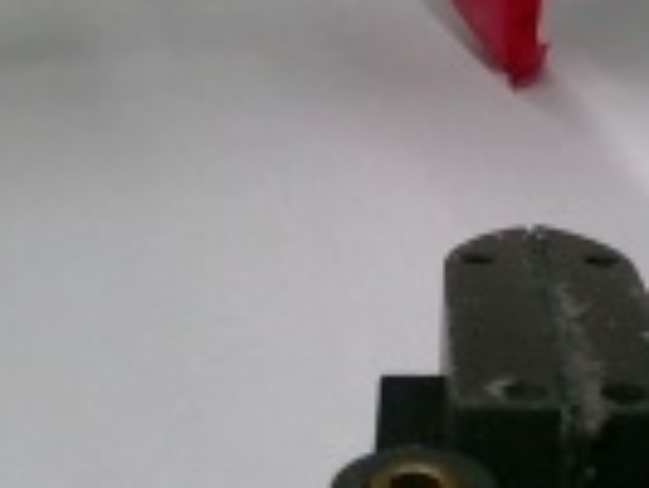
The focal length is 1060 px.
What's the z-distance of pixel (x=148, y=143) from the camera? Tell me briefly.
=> 321 mm.
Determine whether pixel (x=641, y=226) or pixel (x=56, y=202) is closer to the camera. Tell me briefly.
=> Going with pixel (x=641, y=226).
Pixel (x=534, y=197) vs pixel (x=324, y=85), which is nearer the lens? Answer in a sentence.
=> That's pixel (x=534, y=197).
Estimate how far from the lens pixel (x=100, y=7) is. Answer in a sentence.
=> Pixel (x=100, y=7) sits about 387 mm away.
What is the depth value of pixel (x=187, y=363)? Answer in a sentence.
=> It's roughly 253 mm from the lens.
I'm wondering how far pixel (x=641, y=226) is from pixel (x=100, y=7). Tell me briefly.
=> 220 mm or so.
